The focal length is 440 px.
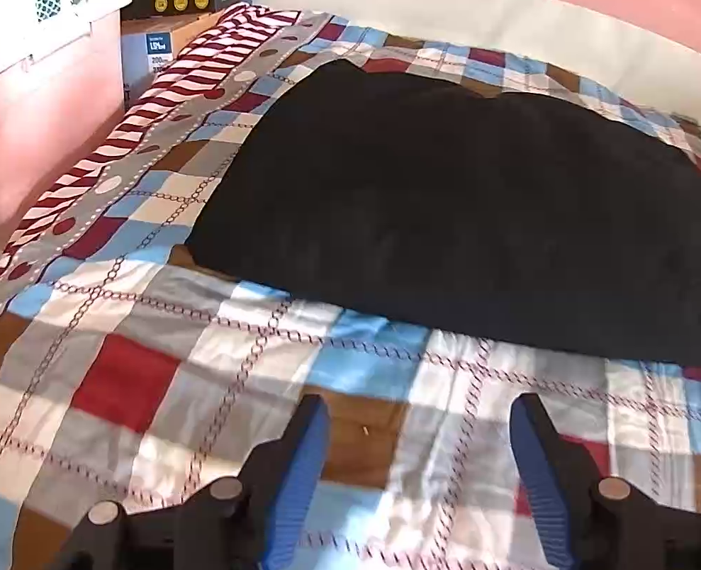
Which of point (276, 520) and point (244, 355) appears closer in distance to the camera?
point (276, 520)

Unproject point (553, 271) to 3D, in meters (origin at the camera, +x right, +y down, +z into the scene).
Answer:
(0.147, -0.010, 0.294)

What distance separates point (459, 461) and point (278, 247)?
19.7 centimetres

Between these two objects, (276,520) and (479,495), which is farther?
(479,495)

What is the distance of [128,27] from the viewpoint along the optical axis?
64.9 centimetres

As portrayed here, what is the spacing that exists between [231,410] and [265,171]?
0.19 metres

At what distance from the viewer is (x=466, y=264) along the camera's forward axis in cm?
30.3

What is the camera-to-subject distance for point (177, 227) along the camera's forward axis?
0.39m

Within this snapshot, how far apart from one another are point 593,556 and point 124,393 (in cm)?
29.7

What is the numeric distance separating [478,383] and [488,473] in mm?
71

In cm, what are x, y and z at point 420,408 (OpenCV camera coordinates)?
(4.7, 8.4, 29.0)

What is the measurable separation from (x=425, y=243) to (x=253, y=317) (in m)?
0.14

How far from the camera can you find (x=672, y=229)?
31.2cm

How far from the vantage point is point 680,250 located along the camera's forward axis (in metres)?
0.30

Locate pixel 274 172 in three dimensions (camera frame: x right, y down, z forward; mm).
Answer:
(-62, -90, 342)

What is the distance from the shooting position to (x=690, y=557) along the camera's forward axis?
0.171ft

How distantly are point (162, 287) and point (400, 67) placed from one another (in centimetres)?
51.0

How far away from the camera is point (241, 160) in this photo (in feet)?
1.17

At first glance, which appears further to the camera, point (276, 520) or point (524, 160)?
point (524, 160)

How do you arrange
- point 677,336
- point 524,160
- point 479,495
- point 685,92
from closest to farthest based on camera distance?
1. point 479,495
2. point 677,336
3. point 524,160
4. point 685,92

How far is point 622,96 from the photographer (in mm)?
705

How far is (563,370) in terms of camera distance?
0.32 meters

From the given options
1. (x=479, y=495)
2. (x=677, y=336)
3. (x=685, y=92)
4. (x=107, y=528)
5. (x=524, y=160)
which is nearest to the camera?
(x=107, y=528)
